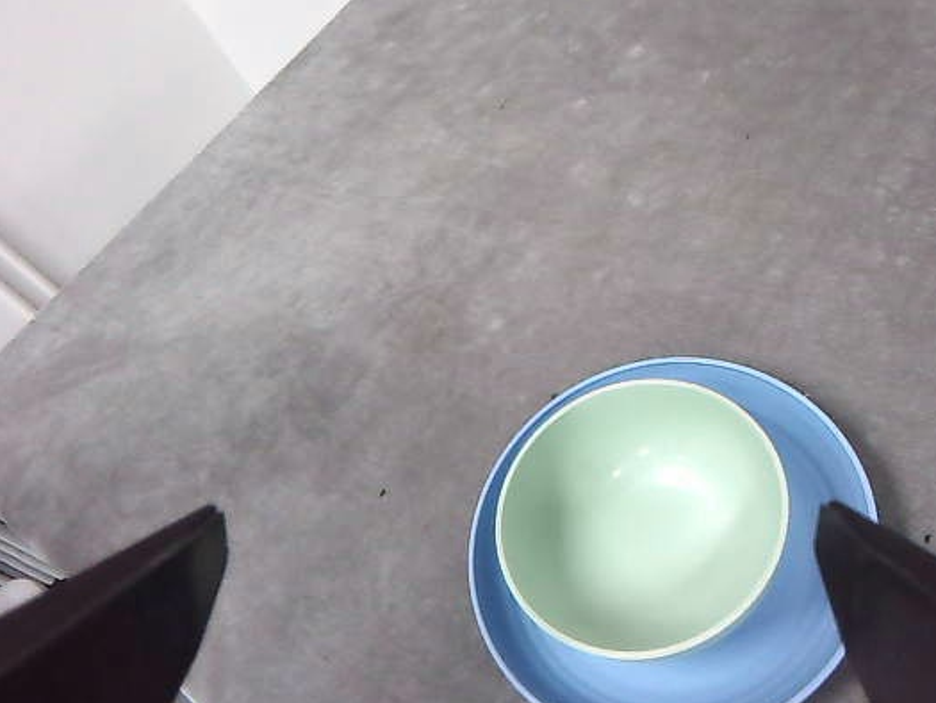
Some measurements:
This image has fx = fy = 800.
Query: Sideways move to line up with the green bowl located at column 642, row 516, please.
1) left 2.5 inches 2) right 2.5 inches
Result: 2)
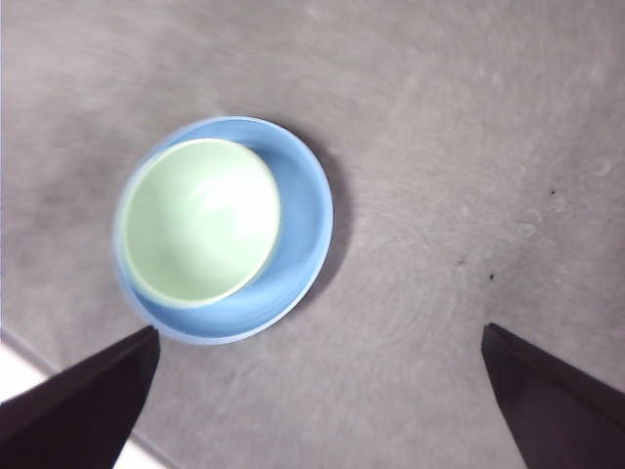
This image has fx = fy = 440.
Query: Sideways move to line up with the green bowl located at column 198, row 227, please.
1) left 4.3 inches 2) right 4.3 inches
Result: 1)
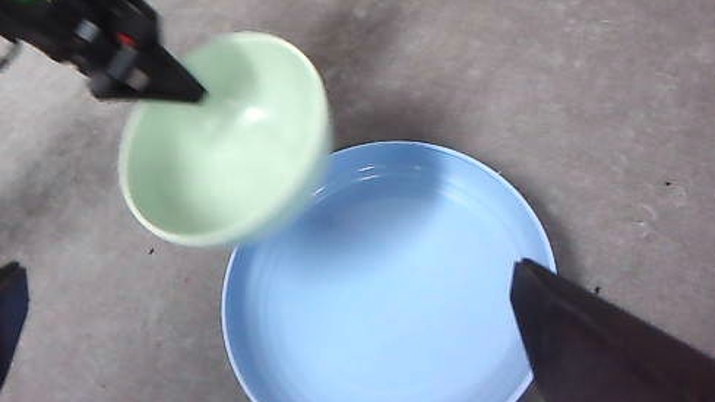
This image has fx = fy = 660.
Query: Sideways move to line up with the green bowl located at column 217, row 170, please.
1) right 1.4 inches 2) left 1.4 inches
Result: 2)
